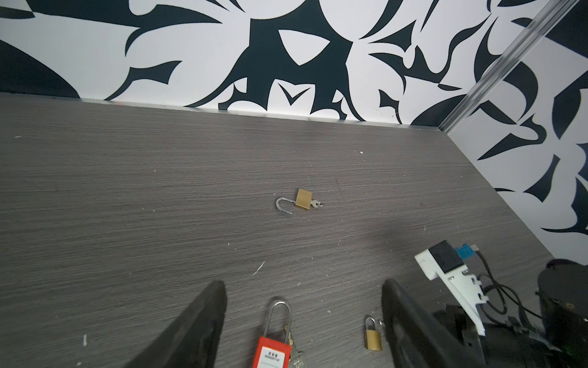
Which direction, left or right, should a viewer glance to move from the brass padlock seen at x=372, y=334 over to the red padlock seen at x=272, y=354 in this picture?
A: right B: left
B
If you number the objects in this photo along a horizontal line so that the brass padlock seen at x=372, y=334 gets a larger number than the red padlock seen at x=272, y=354, do you start counting from the right or left?
A: left B: right
A
